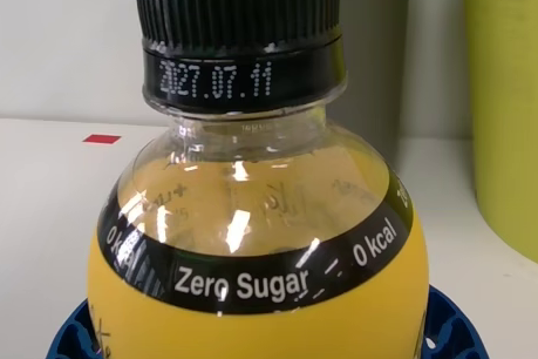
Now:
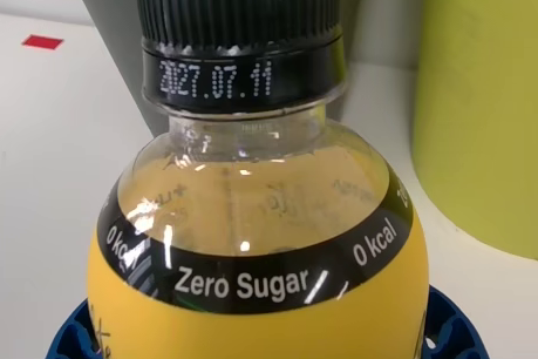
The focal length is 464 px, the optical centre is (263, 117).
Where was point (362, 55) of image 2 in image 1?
[412, 129]
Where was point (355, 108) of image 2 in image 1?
[411, 172]
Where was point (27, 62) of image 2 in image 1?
[86, 154]
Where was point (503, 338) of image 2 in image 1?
out of view
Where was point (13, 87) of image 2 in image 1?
[71, 172]
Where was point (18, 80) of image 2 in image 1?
[76, 167]
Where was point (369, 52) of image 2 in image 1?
[419, 125]
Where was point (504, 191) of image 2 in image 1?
out of view
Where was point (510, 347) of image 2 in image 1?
out of view
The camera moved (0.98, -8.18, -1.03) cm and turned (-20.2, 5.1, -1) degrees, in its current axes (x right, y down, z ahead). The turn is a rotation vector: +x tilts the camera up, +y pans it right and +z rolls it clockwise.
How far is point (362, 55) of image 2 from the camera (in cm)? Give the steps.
Same point in image 1: (412, 129)
Lens distortion: small
Corrected for the turn = (412, 129) rotated by (20.2, -5.1, 1) degrees = (375, -36)
Shift in y = -36 - 55 = -91 px
Pixels from centre = -36 - 117 = -153 px
Depth = (focal length * move down - pixels from centre * move ahead) / shift = (464 * (-8.18) - (-153) * (-1.03)) / (-91) = (-3795.52 - 157.59) / (-91) = -3953.11 / (-91) = 43.4 cm
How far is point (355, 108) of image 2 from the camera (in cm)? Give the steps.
Same point in image 1: (411, 172)
Lens distortion: small
Corrected for the turn = (411, 172) rotated by (20.2, -5.1, 1) degrees = (369, 9)
Shift in y = 9 - 108 = -99 px
Pixels from centre = 9 - 117 = -108 px
Depth = (focal length * move down - pixels from centre * move ahead) / shift = (464 * (-8.18) - (-108) * (-1.03)) / (-99) = (-3795.52 - 111.24) / (-99) = -3906.76 / (-99) = 39.5 cm
